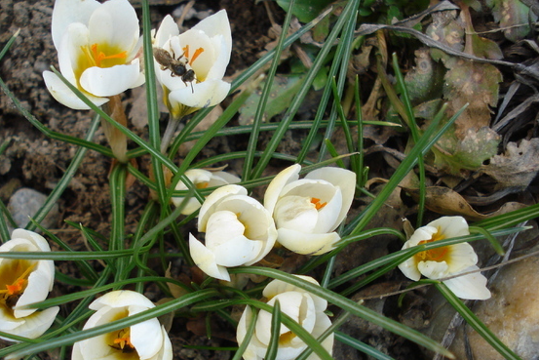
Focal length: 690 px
- Does a 1 cm opening suffice to grasp the open crocus bloom at x=94, y=49 across its width?
(A) No (B) Yes
- A
- Which one is farther, camera-wise: the small pebble at x=30, y=207 or the open crocus bloom at x=94, y=49?
(A) the small pebble (B) the open crocus bloom
- A
